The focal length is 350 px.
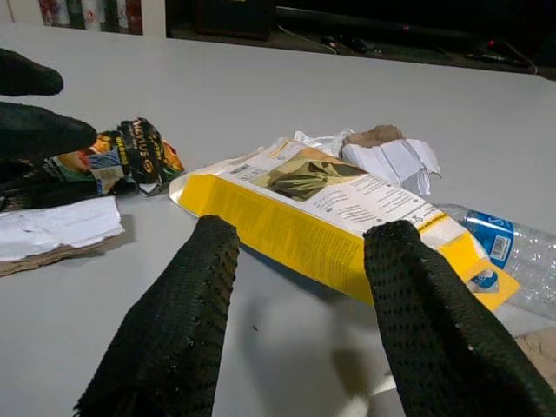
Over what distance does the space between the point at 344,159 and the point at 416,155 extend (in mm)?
61

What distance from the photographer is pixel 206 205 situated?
248 mm

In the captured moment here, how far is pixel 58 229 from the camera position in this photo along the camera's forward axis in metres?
0.203

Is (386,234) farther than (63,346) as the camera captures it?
No

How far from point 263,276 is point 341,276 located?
69mm

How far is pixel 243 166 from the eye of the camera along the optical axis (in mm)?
258

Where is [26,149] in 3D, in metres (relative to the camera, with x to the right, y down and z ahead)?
(-0.114, -0.025, 0.161)

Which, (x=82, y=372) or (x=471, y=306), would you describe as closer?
(x=471, y=306)

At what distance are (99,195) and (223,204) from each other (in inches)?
3.44

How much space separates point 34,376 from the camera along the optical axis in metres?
0.152

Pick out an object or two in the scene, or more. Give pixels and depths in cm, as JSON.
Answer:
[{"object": "carton", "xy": [322, 217], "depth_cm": 17.9}]

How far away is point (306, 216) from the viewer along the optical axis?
186 millimetres

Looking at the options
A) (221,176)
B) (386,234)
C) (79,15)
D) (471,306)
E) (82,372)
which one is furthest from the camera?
(79,15)

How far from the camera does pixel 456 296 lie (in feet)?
0.218

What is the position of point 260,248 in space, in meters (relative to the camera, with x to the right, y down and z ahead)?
(-0.009, 0.025, 0.207)

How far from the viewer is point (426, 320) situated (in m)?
0.067

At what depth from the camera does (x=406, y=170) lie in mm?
292

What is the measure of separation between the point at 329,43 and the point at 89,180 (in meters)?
1.092
